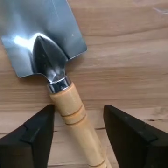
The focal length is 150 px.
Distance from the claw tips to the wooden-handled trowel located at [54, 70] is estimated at 36 millimeters.
